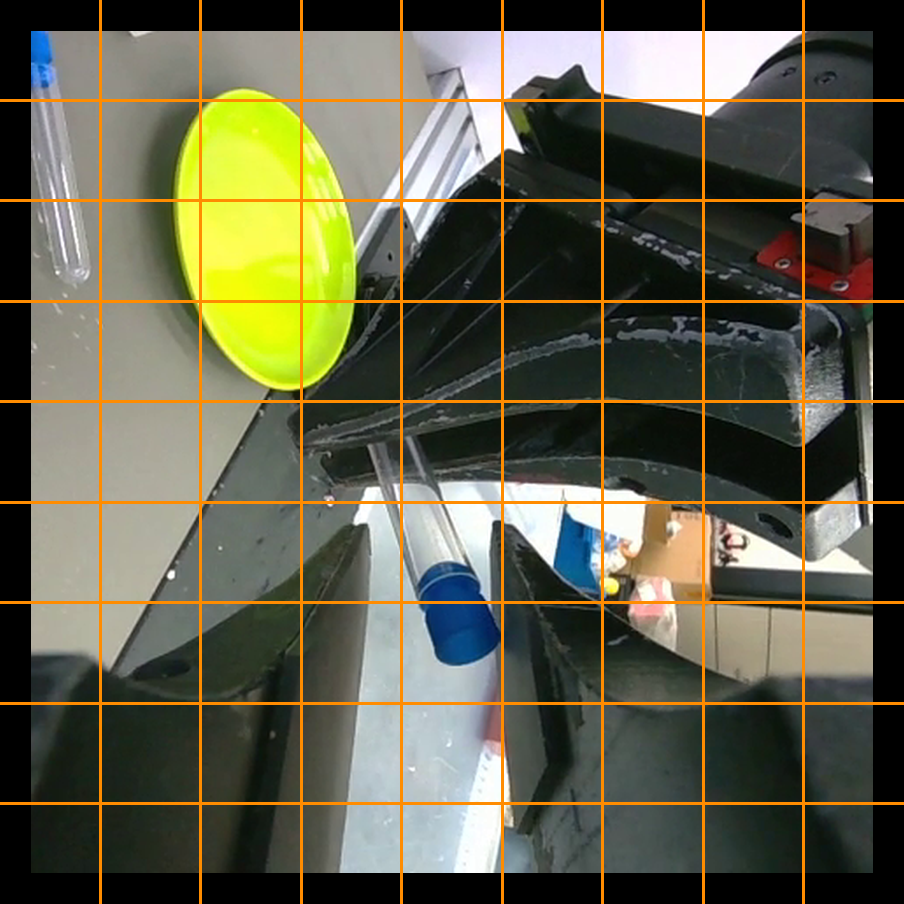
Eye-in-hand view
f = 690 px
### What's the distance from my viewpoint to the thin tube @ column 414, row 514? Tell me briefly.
I'd estimate 14.5 cm.

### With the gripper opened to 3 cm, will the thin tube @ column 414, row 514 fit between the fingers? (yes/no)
yes

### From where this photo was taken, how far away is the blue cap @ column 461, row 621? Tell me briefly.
Approximately 12.3 cm.

